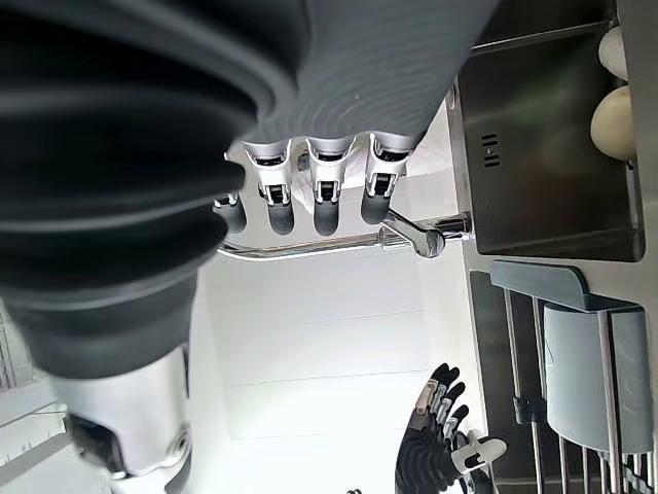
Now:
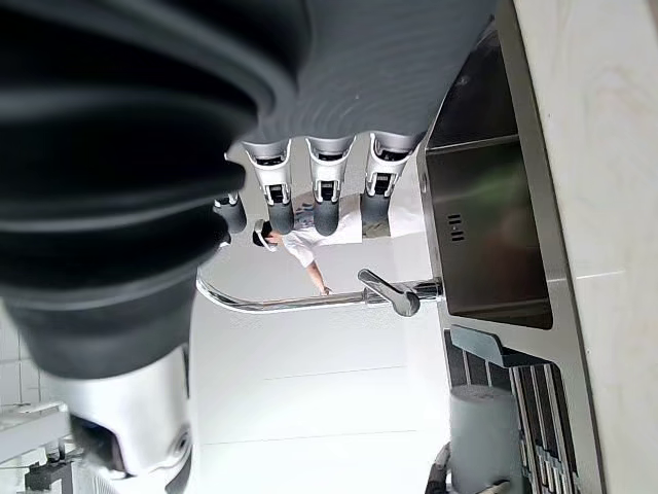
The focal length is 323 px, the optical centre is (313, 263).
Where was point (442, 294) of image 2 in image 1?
[470, 231]
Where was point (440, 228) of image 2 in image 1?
[472, 153]
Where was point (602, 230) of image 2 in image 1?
out of view
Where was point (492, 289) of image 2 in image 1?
[529, 224]
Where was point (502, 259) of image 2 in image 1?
[542, 189]
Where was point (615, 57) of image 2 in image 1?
out of view
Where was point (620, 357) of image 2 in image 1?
out of view
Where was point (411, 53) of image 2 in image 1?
on the gripper
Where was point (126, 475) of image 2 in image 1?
on the gripper
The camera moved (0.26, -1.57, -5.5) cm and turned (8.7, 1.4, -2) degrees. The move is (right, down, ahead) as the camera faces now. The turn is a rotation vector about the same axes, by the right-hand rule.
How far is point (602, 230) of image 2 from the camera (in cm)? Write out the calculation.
Match in image 1: out of view, so can't triangulate
Depth ≈ 19.5 cm
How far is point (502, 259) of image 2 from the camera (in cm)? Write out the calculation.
Match in image 1: (542, 189)
Lens distortion: small
With the camera's turn undone = (542, 189) rotated by (-8.7, -1.4, 2) degrees = (527, 248)
Shift in x = 527 - 502 = 25 px
Pixels from centre = 527 - 313 = 214 px
Depth = (focal length × move right - pixels from centre × move ahead) / shift = (323 × 0.26 - 214 × (-5.5)) / 25 = (83.98 - (-1177)) / 25 = 1260.98 / 25 = 50.4 cm
